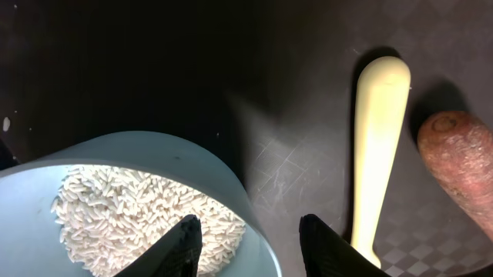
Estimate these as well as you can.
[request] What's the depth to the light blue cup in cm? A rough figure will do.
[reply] Around 10cm.
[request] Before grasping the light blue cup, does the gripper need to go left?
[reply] Yes.
